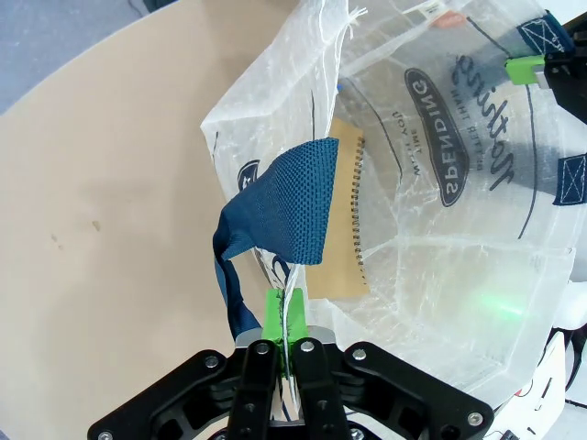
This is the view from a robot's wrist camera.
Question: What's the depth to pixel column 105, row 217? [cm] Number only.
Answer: 33.3

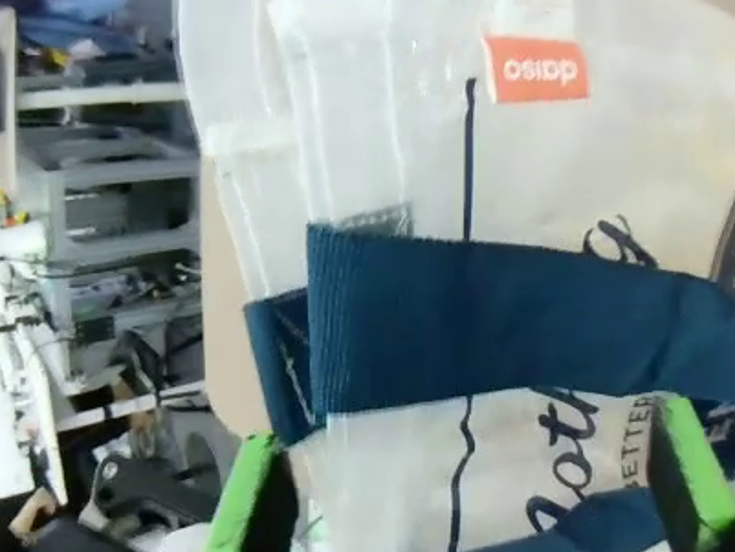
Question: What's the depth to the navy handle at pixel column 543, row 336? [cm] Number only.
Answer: 16.0

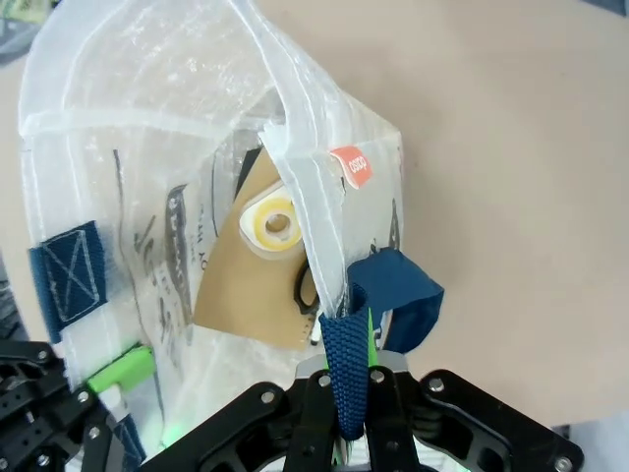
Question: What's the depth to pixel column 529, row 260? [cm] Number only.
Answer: 36.6

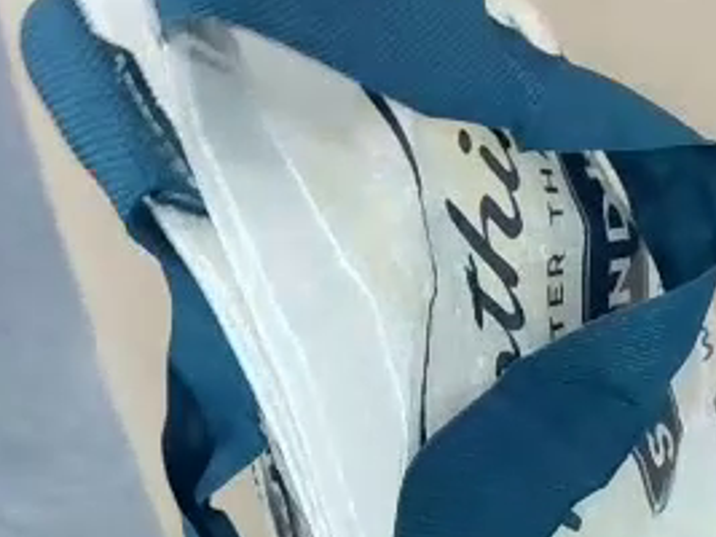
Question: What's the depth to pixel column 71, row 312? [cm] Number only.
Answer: 159.0

